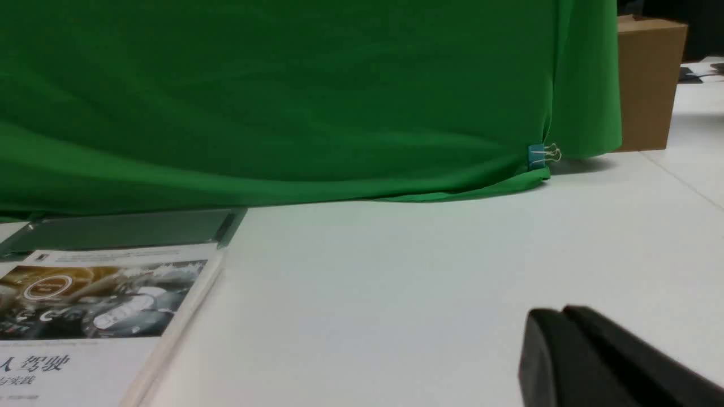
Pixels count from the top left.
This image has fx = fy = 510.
How far is the cardboard box at pixel 648,79 located from the point at 203,65? Roughly is fine. 52 cm
Figure out whether the point at 470,345 or the point at 162,235 is nearer the camera. The point at 470,345
What's the camera depth reading for the cardboard box at pixel 648,79? Roughly is fine. 62 cm
What's the 3D distance the point at 637,179 to the point at 631,249? Roughly is fine. 17 cm
Estimate depth: the point at 237,308. Roughly is fine. 43 cm
